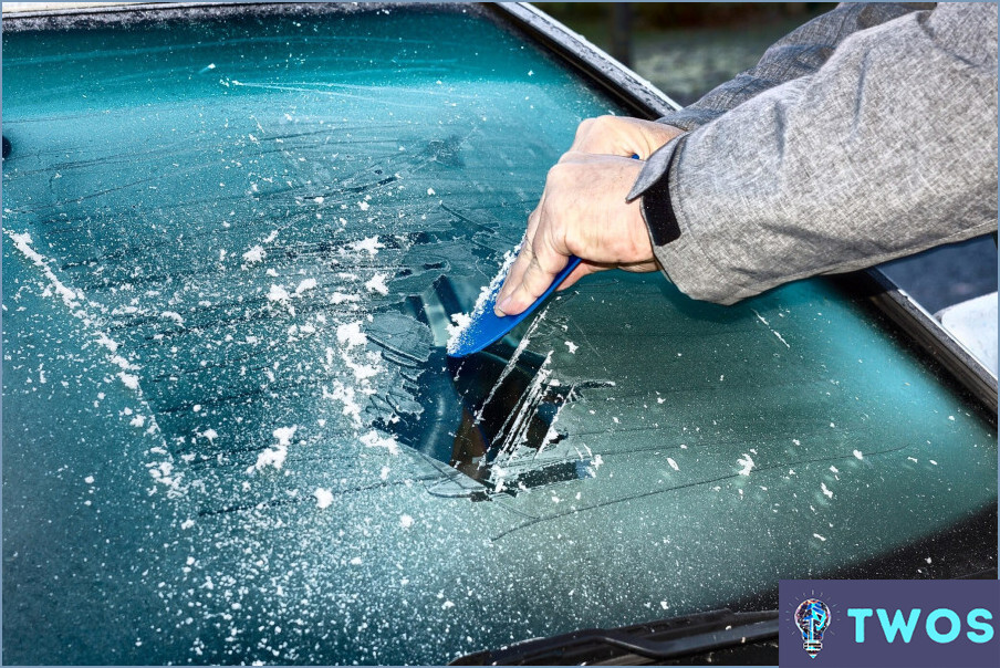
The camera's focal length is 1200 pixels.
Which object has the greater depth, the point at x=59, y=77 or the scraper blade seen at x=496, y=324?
The point at x=59, y=77

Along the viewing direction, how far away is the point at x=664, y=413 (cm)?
~85.9 centimetres

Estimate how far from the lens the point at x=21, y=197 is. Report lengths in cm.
~87.6 centimetres

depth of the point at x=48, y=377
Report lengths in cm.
~76.0 centimetres

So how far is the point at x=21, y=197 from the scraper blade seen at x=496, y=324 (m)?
~0.360 metres

